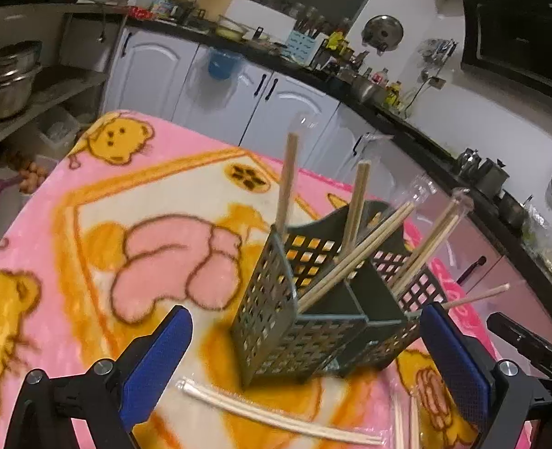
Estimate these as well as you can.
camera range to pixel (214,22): 4.6ft
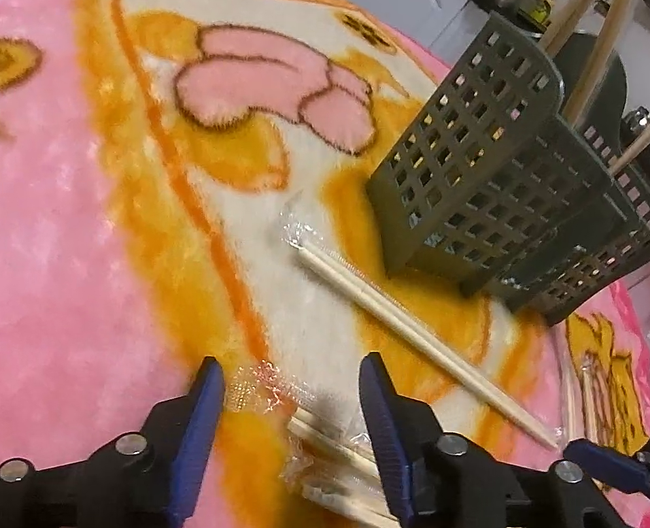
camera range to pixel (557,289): 0.8ft
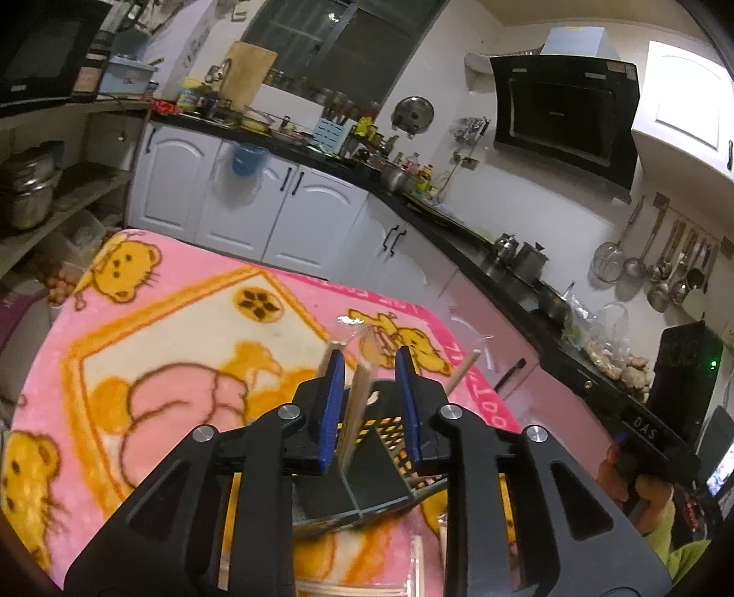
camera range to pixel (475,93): 5.5ft
